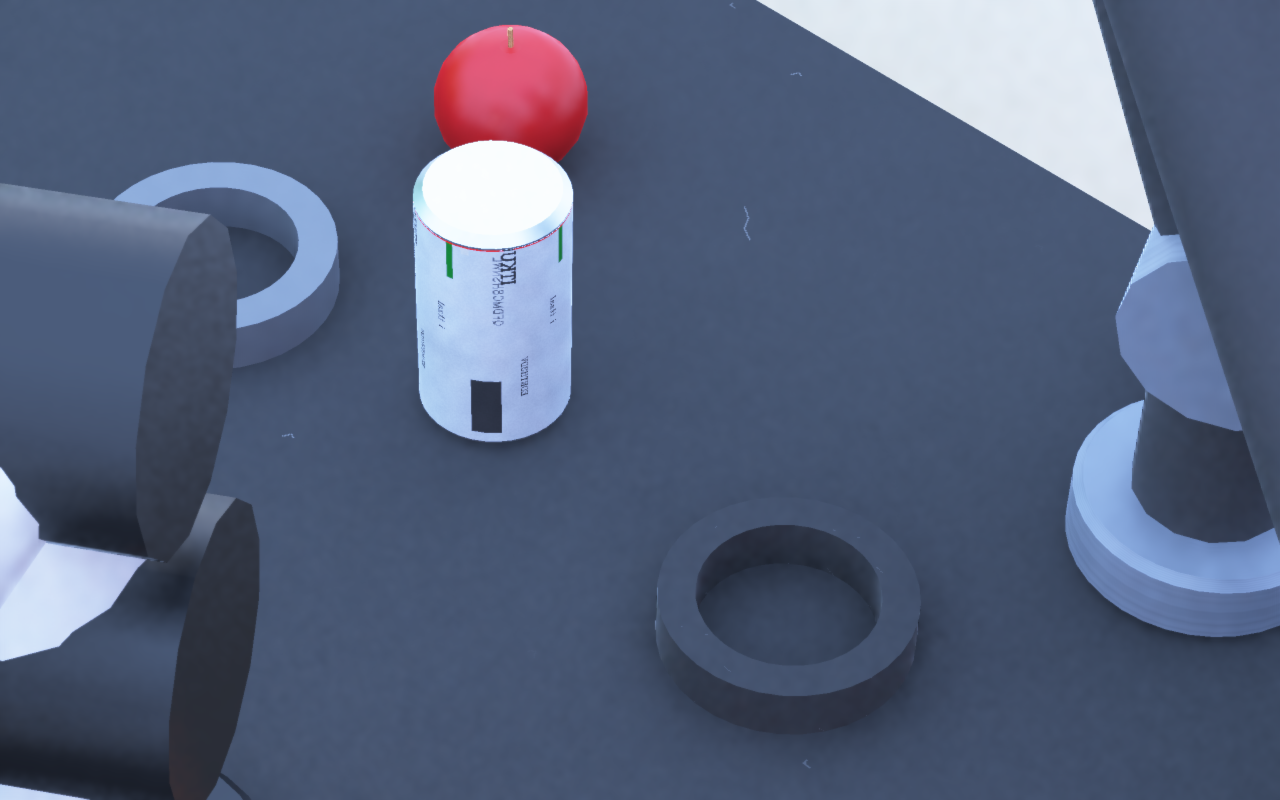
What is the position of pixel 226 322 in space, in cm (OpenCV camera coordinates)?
(-13.3, -2.5, 109.1)

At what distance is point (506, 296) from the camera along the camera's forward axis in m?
1.402

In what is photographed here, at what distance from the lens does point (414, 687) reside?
1.372 metres

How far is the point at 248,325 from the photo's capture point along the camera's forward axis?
1482mm

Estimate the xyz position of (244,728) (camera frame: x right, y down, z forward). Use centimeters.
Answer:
(-15.7, 13.1, 135.6)

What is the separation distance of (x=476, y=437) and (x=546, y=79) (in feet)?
0.607

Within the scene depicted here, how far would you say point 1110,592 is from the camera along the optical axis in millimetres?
1405

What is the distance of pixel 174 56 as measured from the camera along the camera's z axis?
5.398ft

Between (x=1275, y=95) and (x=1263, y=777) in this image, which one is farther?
(x=1263, y=777)

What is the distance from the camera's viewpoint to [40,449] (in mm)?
1011

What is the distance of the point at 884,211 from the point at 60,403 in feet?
2.117

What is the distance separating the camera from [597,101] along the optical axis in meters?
1.629

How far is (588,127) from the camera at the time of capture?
63.61 inches

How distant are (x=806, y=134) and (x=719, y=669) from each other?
35.6 centimetres

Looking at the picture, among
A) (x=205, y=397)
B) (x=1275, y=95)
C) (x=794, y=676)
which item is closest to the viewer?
(x=205, y=397)

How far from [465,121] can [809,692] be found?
13.77 inches
